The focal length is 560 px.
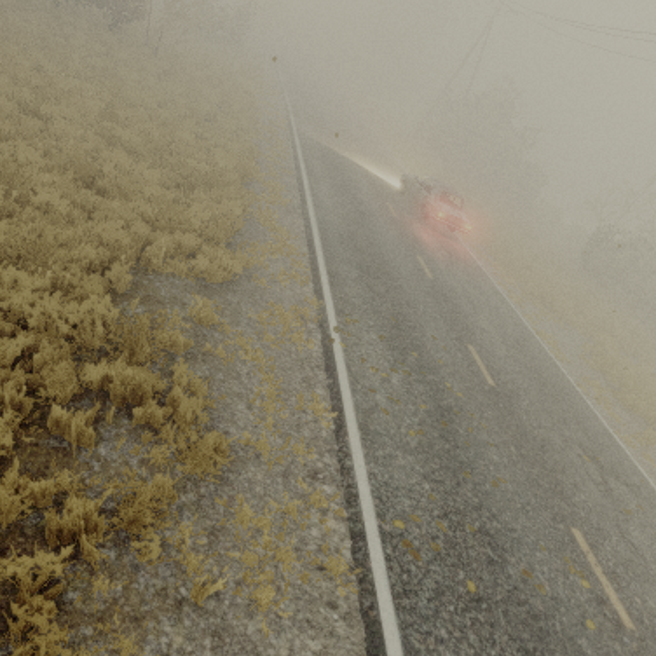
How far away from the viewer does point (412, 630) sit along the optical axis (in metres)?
5.89

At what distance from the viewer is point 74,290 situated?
7.48 metres

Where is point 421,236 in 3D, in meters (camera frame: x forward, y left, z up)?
(19.69, -3.17, 3.25)

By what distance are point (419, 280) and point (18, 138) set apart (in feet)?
33.5

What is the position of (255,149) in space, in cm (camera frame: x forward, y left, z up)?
(1812, 245, 599)

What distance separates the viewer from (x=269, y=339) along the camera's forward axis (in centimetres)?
932

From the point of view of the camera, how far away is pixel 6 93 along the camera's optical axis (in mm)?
11732

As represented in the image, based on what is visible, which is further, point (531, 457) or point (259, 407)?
point (531, 457)

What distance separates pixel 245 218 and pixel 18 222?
235 inches

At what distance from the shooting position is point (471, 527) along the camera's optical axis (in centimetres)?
764

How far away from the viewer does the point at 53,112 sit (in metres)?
12.0

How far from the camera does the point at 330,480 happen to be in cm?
730

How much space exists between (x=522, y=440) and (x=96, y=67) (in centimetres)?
1726

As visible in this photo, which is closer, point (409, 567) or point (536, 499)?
point (409, 567)

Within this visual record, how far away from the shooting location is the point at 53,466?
5.39m

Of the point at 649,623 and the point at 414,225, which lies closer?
the point at 649,623

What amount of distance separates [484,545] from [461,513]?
18.4 inches

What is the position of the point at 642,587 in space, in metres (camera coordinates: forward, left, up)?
(8.56, -4.40, -3.63)

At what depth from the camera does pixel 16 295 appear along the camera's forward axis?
21.5 ft

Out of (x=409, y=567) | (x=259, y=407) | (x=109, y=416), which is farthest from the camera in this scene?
(x=259, y=407)

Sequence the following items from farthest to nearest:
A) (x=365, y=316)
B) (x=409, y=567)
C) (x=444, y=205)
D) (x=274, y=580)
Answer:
(x=444, y=205) > (x=365, y=316) > (x=409, y=567) > (x=274, y=580)

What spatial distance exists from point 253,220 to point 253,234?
90 cm
